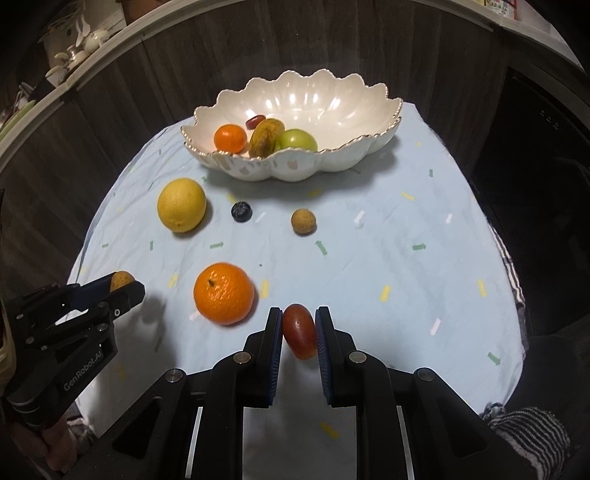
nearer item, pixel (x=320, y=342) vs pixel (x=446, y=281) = pixel (x=320, y=342)
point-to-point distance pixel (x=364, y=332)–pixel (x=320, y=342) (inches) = 3.1
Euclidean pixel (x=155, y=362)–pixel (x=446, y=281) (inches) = 10.2
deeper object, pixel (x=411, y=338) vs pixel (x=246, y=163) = pixel (x=246, y=163)
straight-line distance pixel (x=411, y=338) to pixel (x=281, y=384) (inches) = 3.9
